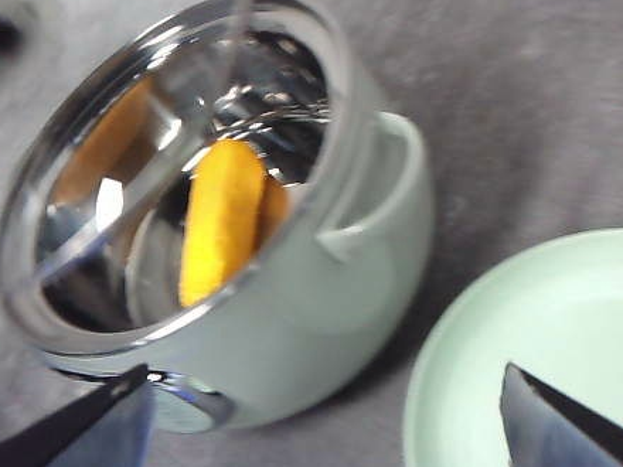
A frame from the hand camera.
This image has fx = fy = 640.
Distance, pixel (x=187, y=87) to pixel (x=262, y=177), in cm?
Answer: approximately 7.6cm
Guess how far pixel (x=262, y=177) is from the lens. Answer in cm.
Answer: approximately 42.6cm
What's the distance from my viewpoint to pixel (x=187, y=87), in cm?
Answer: approximately 42.3cm
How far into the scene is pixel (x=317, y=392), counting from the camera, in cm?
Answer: approximately 34.5cm
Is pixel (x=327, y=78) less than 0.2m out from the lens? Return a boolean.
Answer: false
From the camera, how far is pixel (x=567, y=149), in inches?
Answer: approximately 15.4in
